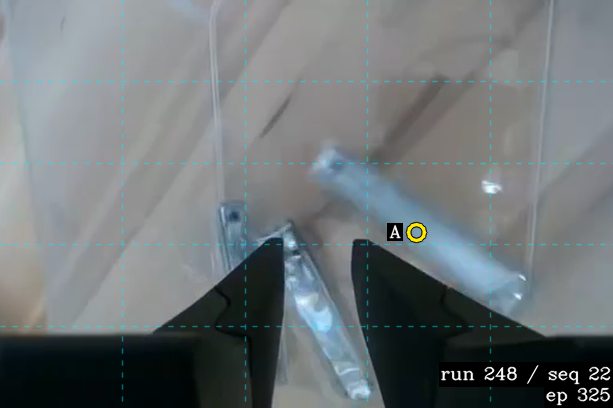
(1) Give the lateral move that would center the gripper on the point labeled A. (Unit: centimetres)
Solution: 3.9 centimeters right
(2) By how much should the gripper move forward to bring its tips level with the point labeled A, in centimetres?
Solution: 3.7 centimeters
